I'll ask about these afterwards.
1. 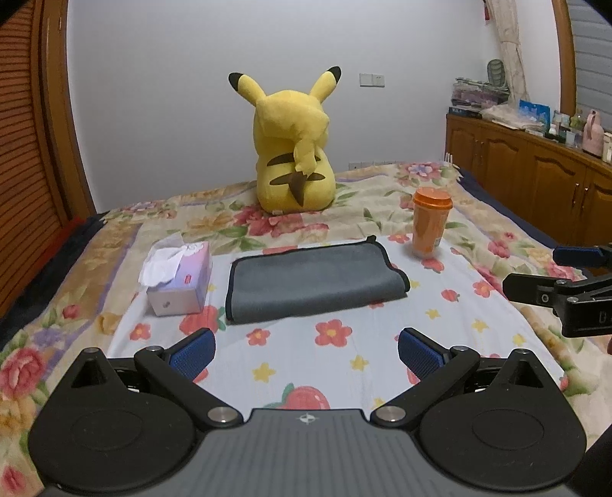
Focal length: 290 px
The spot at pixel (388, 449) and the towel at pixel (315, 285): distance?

429 millimetres

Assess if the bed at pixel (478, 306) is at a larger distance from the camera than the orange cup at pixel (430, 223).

no

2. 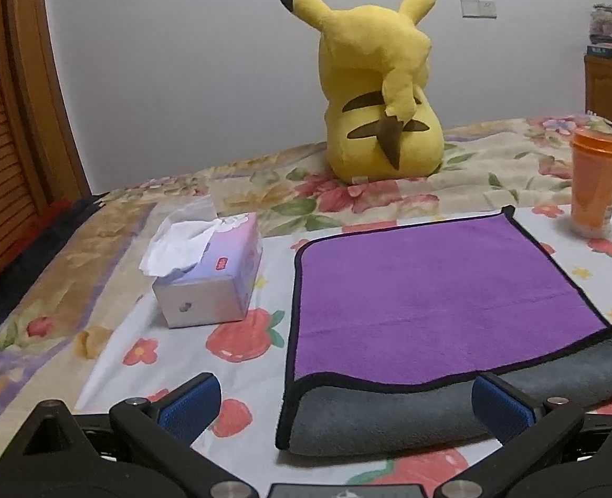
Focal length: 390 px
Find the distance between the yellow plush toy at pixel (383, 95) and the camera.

Maybe 673 millimetres.

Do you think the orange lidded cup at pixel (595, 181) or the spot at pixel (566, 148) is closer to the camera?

The closer one is the orange lidded cup at pixel (595, 181).

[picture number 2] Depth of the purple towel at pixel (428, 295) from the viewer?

That's 369 millimetres.

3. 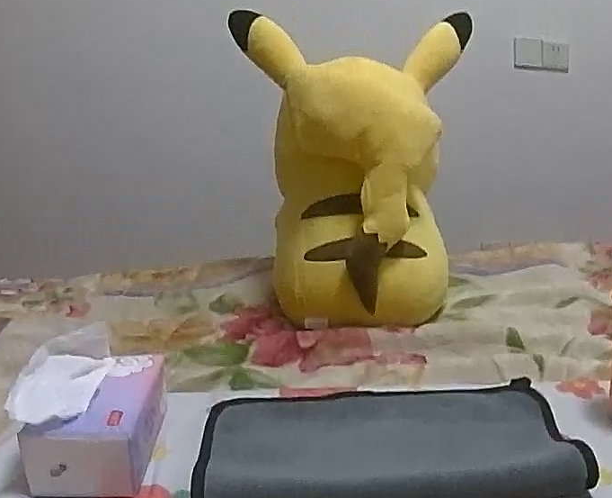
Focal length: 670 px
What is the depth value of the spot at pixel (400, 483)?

Roughly 443 millimetres.

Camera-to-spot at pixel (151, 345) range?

Close to 841 millimetres.

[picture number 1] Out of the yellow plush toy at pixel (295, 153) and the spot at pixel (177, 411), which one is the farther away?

the yellow plush toy at pixel (295, 153)

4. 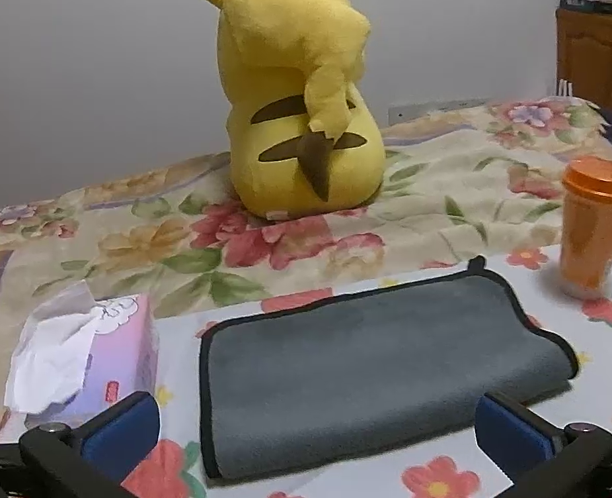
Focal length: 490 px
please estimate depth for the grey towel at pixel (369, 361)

About 400 millimetres from the camera.

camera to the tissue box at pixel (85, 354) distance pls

I'd say 362 millimetres.

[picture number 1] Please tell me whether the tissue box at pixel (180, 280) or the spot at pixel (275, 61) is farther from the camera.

The spot at pixel (275, 61) sits farther back.

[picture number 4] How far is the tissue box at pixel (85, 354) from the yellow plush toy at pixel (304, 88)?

About 452 millimetres.

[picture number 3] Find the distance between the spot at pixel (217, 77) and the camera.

The camera is 1784 millimetres from the spot at pixel (217, 77).

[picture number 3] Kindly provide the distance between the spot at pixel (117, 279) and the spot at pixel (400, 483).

Looks like 776 millimetres.

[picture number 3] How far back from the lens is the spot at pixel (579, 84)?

The camera is 1831 millimetres from the spot at pixel (579, 84).

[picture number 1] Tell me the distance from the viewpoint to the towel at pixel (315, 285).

476 millimetres, roughly.

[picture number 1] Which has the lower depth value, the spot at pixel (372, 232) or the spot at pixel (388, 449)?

It looks like the spot at pixel (388, 449) is nearer.

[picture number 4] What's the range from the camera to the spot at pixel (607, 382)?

The spot at pixel (607, 382) sits about 352 millimetres away.

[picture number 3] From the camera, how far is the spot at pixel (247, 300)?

Estimated at 983 millimetres.

